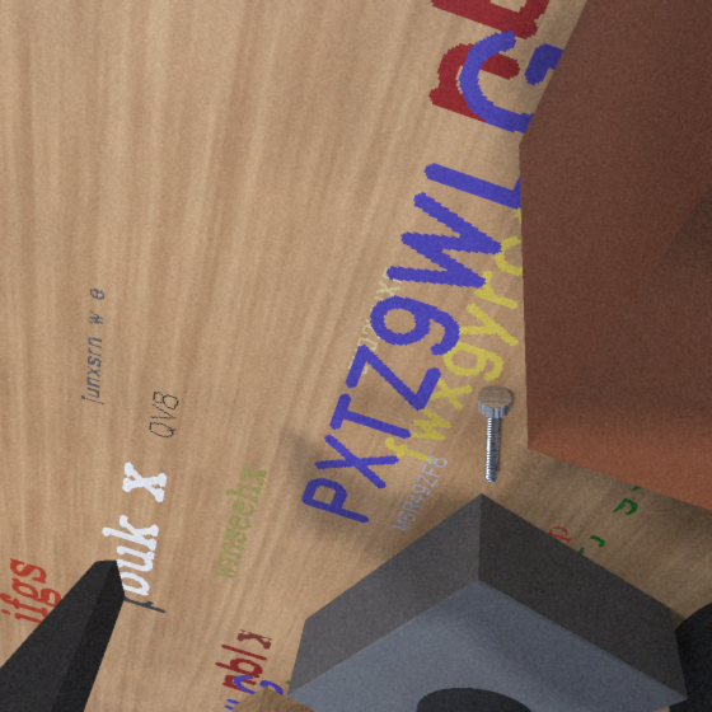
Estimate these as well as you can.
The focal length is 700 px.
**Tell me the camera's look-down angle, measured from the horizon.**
~50 deg

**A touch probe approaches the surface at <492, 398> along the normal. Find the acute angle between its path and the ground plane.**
~0 deg

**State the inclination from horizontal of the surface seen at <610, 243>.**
~90 deg

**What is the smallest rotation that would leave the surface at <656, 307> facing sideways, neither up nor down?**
~90 deg

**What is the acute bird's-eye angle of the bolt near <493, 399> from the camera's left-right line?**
~85 deg

